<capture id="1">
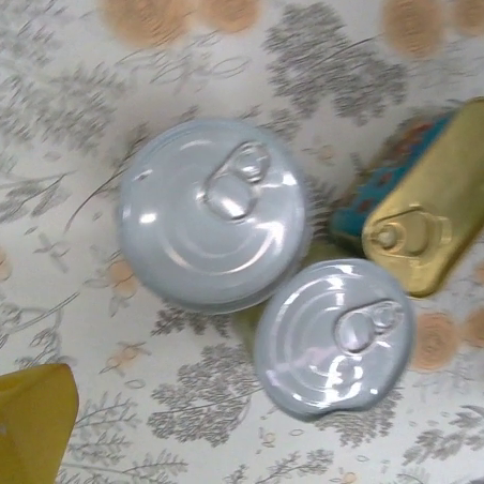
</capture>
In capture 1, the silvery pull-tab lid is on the right.
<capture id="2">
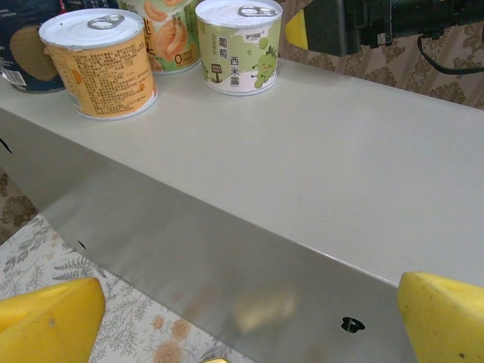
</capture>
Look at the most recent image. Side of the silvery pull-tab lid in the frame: left.
